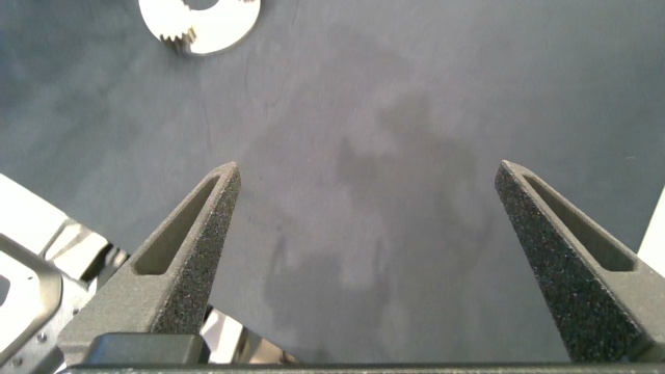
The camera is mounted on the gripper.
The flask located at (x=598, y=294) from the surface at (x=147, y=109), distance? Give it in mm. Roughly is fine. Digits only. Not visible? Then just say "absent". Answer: absent
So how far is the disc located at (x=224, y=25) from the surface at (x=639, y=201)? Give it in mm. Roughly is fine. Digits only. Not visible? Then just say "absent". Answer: 521
